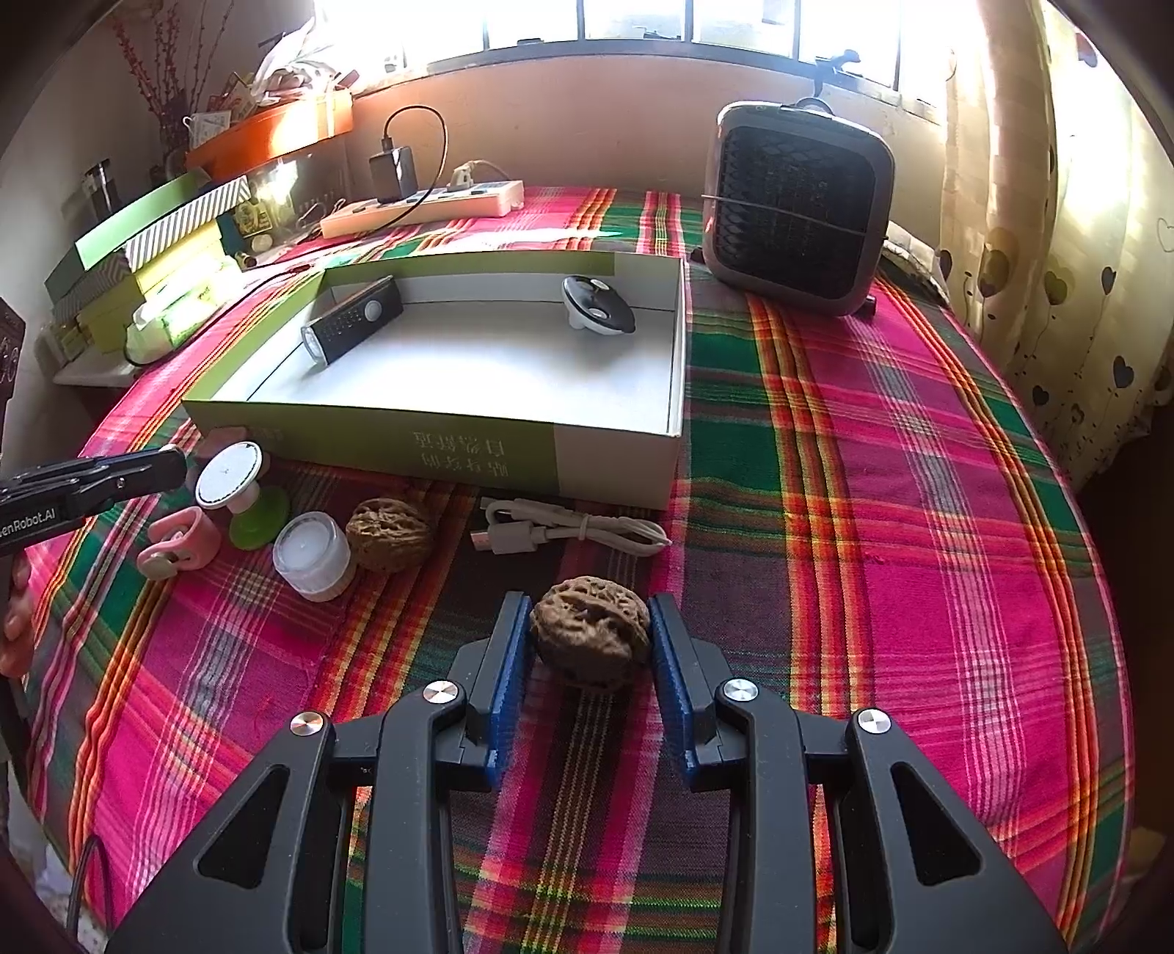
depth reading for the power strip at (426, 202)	40 centimetres
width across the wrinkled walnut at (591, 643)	3 centimetres
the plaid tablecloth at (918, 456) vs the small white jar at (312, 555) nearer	the small white jar
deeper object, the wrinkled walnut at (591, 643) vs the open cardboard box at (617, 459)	the open cardboard box
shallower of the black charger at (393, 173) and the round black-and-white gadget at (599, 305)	the round black-and-white gadget
